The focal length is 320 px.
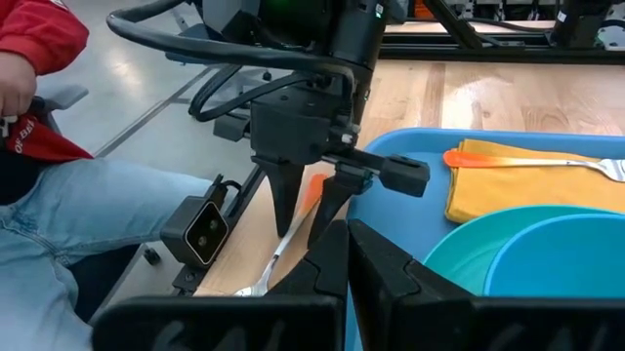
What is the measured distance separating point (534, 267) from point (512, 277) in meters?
0.018

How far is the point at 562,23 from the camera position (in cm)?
45.2

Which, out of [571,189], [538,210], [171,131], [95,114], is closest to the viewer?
[538,210]

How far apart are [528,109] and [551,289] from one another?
284mm

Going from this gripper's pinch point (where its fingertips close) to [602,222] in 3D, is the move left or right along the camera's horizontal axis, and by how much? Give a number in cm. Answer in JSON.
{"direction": "right", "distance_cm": 14.5}

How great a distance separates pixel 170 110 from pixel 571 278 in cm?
233.6

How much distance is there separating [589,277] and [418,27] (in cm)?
51.9

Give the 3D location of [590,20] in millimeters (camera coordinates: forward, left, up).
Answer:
(432, -381, 216)

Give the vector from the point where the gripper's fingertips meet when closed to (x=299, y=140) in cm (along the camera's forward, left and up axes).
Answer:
(9.3, 2.0, 4.2)

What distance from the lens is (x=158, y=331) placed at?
36 millimetres

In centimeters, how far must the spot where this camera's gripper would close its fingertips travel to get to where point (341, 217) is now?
19.6

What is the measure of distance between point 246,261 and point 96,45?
4186 mm

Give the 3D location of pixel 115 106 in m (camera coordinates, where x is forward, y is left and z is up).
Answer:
(2.318, 1.463, 0.522)

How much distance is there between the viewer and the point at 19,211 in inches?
18.72

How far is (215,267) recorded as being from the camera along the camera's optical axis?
27.9cm

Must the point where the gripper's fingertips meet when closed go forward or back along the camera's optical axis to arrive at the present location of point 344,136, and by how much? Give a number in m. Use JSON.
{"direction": "forward", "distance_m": 0.120}

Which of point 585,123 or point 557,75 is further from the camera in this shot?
point 557,75

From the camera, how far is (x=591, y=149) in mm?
308

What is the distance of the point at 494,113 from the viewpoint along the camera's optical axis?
0.396 metres

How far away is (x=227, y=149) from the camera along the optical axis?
1.750m

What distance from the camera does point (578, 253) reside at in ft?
0.588

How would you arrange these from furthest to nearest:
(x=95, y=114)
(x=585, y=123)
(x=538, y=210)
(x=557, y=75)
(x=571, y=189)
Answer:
(x=95, y=114)
(x=557, y=75)
(x=585, y=123)
(x=571, y=189)
(x=538, y=210)

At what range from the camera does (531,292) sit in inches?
7.35

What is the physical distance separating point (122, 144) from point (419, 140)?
6.719 ft

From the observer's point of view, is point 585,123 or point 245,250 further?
point 585,123

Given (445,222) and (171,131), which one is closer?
(445,222)

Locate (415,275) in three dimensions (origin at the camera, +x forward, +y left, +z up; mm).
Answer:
(66, -21, -21)
